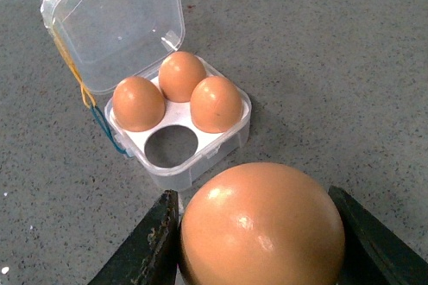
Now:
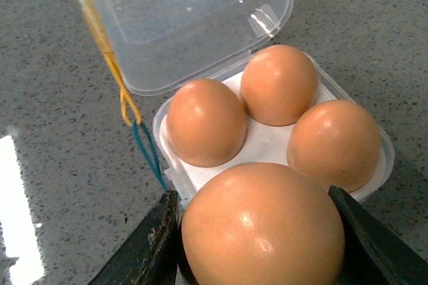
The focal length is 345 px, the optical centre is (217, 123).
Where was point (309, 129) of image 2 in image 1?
[197, 95]
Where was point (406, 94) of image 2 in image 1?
[273, 77]
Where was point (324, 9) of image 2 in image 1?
[220, 31]
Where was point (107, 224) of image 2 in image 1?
[81, 185]
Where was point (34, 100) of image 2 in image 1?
[16, 118]
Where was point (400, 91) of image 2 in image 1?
[269, 75]
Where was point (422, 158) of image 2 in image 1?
[282, 112]
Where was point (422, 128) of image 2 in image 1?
[282, 95]
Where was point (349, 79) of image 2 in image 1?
[236, 72]
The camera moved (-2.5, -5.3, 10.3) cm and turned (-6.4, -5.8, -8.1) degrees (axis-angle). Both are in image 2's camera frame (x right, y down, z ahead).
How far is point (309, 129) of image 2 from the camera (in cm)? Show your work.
Same point in image 1: (197, 95)
Lens distortion: small
Corrected for the turn = (197, 95) rotated by (6.4, 5.8, 8.1) degrees = (239, 56)
Shift in y = 56 - 129 = -73 px
Pixels from centre = 56 - 123 = -67 px
Depth = (focal length × move down - pixels from centre × move ahead) / shift = (345 × (-5.3) - (-67) × 10.3) / (-73) = (-1828.5 - (-690.1)) / (-73) = -1138.4 / (-73) = 15.6 cm
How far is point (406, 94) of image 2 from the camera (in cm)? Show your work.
Same point in image 1: (273, 77)
Lens distortion: small
Corrected for the turn = (273, 77) rotated by (6.4, 5.8, 8.1) degrees = (320, 47)
Shift in x = 320 - 406 = -86 px
Pixels from centre = 320 - 217 = 103 px
Depth = (focal length × move right - pixels from centre × move ahead) / shift = (345 × (-2.5) - 103 × 10.3) / (-86) = (-862.5 - 1060.9) / (-86) = -1923.4 / (-86) = 22.4 cm
